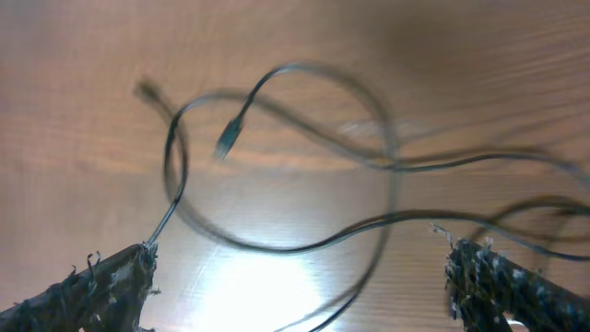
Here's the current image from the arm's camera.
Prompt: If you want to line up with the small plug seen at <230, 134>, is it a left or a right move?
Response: left

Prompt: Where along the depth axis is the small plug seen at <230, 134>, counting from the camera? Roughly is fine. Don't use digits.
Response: three hundred nineteen millimetres

